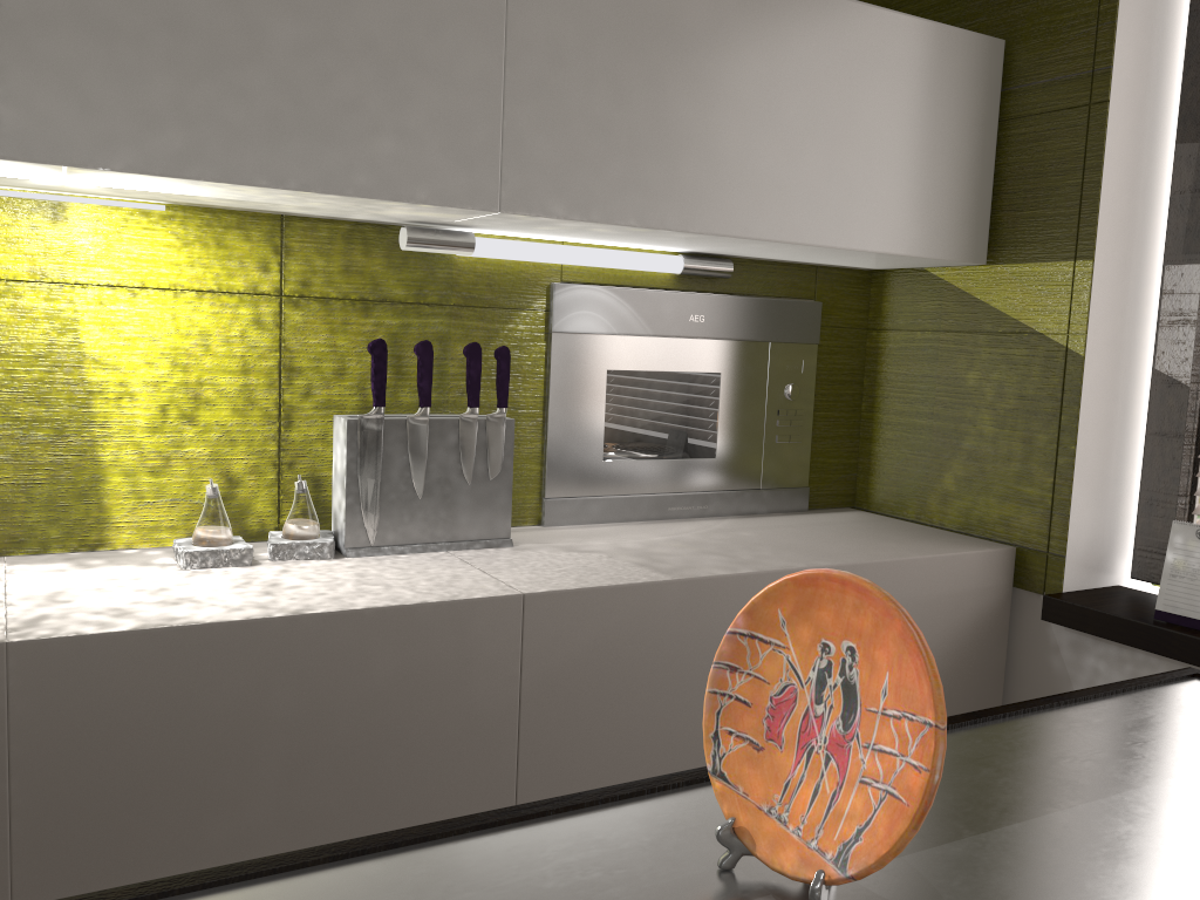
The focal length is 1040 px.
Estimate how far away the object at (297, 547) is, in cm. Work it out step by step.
Edges: (268, 545), (335, 545)
Real span ≈ 10.8 cm
Apparent span = 335 - 268 = 67 px
Distance from the camera = focal length * real span / apparent span = 1040 * 10.8 / 67 = 167.6 cm
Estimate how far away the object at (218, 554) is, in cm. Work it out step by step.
Edges: (174, 554), (253, 550)
Real span ≈ 12.3 cm
Apparent span = sqrt((253 - 174)^2 + (554 - 550)^2) = 79 px
Distance from the camera = focal length * real span / apparent span = 1040 * 12.3 / 79 = 161.9 cm
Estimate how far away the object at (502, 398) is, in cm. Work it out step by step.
Edges: (502, 346), (492, 479)
Real span ≈ 22.8 cm
Apparent span = sqrt((502 - 492)^2 + (479 - 346)^2) = 133 px
Distance from the camera = focal length * real span / apparent span = 1040 * 22.8 / 133 = 178.3 cm
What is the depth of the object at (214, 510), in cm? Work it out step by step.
Edges: (212, 479), (212, 547)
Real span ≈ 10.3 cm
Apparent span = 547 - 479 = 68 px
Distance from the camera = focal length * real span / apparent span = 1040 * 10.3 / 68 = 157.5 cm
